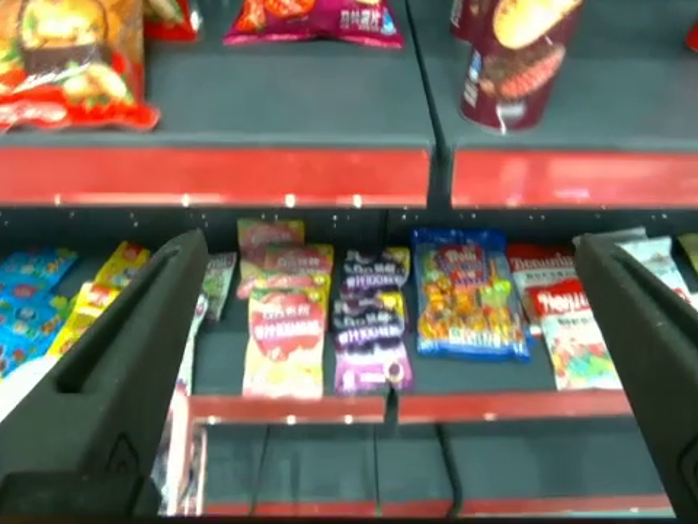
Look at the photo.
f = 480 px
depth from camera for pixel (249,350)
[A] 26.8 inches
[B] 49.6 inches
[C] 14.5 inches
[D] 91.7 inches
Answer: [A] 26.8 inches
depth from camera for pixel (442,291)
[A] 28.5 inches
[B] 17.1 inches
Answer: [A] 28.5 inches
depth from camera for pixel (690,466)
[A] 0.4 inches
[B] 3.2 inches
[C] 1.6 inches
[D] 0.8 inches
Answer: [B] 3.2 inches
depth from camera for pixel (99,22)
[A] 13.8 inches
[B] 25.4 inches
[C] 46.7 inches
[D] 7.5 inches
Answer: [A] 13.8 inches
depth from camera for pixel (458,51)
[A] 17.5 inches
[B] 11.9 inches
Answer: [A] 17.5 inches
depth from camera for pixel (672,168)
[A] 13.5 inches
[B] 19.1 inches
[C] 9.6 inches
Answer: [A] 13.5 inches
Estimate the camera's range to pixel (76,217).
[A] 30.7 inches
[B] 16.6 inches
Answer: [A] 30.7 inches
